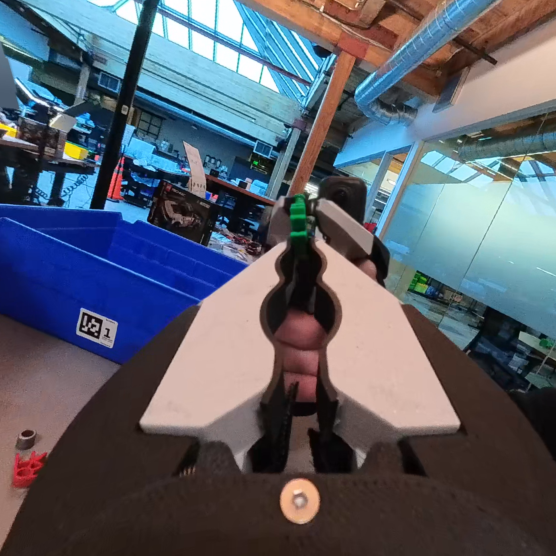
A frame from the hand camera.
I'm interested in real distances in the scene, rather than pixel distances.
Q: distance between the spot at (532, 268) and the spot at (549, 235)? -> Around 0.23 m, point to point.
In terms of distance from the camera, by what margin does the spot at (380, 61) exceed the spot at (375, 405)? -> 3.65 m more distance.
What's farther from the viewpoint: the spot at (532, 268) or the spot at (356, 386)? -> I'd go with the spot at (532, 268).
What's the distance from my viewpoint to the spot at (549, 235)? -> Somewhere near 1.94 m.
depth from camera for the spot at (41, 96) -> Looks like 2.50 m.
